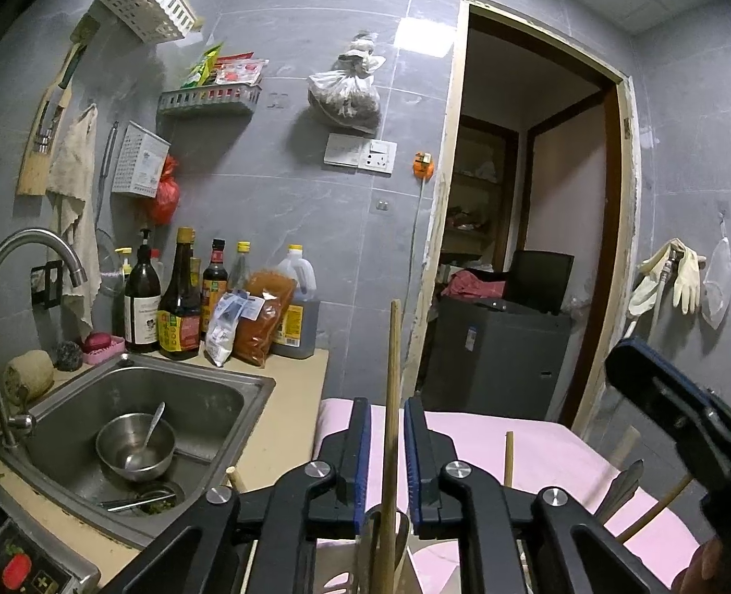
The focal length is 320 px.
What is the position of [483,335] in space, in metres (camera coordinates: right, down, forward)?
(0.467, 0.146, 1.202)

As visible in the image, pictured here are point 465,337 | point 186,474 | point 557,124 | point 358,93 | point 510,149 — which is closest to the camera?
point 186,474

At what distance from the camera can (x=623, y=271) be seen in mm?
839

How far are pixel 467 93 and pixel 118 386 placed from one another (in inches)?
92.10

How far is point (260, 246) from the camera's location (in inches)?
29.91

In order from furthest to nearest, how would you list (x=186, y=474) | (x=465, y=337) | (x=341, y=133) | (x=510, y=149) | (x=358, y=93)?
(x=510, y=149) → (x=465, y=337) → (x=341, y=133) → (x=358, y=93) → (x=186, y=474)

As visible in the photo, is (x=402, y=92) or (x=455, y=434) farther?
(x=402, y=92)

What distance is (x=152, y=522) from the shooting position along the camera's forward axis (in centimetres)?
19.3

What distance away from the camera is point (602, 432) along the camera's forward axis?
88.3 centimetres

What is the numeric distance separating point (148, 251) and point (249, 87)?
0.44m

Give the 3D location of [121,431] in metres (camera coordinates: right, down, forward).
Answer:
(-0.472, 0.239, 0.438)

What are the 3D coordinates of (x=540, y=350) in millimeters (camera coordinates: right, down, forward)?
(766, 221, 1236)

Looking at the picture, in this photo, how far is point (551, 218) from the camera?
61.12 inches

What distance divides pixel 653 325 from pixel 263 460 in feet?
3.68

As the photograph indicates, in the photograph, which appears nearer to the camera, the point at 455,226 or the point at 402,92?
the point at 402,92

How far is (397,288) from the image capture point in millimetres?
801

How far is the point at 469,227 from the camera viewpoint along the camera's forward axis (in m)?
2.07

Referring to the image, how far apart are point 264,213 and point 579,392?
1.20 metres

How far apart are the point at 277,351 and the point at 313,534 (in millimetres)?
668

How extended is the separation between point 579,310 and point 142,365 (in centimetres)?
156.8

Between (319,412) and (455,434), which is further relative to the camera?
(319,412)

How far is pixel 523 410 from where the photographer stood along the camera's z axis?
1268 millimetres

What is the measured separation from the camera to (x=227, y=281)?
73.0cm
